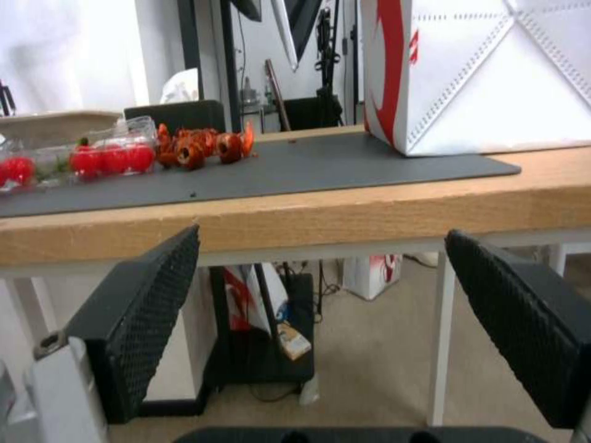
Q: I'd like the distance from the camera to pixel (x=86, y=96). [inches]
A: 33.5 inches.
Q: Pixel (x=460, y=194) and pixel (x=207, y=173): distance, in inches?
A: 10.0 inches.
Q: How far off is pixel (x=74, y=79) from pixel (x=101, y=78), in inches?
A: 3.3 inches.
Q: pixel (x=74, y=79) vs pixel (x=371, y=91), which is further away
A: Pixel (x=74, y=79).
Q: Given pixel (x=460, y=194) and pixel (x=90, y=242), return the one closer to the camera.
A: Pixel (x=460, y=194).
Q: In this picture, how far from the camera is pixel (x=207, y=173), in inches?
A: 13.2 inches.
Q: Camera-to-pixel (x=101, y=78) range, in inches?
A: 32.9 inches.
